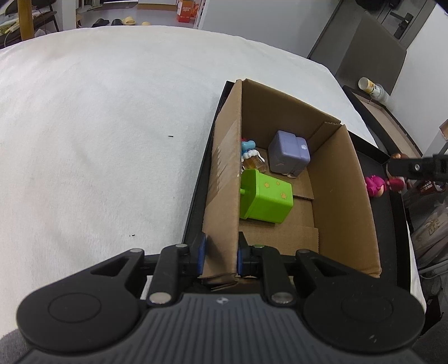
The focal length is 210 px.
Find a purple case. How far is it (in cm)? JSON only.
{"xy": [288, 149], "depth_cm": 25.1}
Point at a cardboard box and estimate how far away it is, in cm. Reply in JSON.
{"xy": [330, 219], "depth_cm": 23.7}
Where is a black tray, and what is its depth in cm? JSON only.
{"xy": [388, 211], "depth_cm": 34.2}
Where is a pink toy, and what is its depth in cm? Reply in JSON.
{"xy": [375, 185], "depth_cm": 31.8}
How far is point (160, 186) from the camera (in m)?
0.239
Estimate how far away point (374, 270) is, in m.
0.151
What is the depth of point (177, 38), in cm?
46.0
